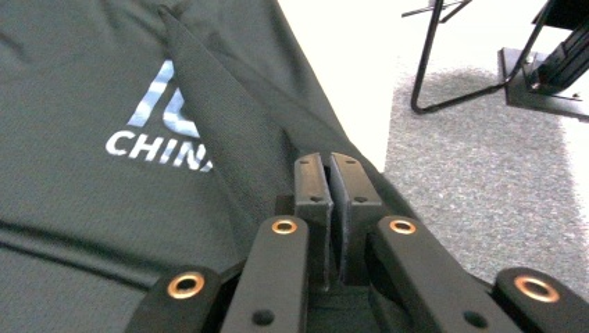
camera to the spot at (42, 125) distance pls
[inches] 7.4 in
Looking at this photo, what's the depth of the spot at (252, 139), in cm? 17.4 cm
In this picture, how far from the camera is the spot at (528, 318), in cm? 5.0 cm
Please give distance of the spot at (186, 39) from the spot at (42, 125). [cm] 10.8 cm
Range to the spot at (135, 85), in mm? 205 mm
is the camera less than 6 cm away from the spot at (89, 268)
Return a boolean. False
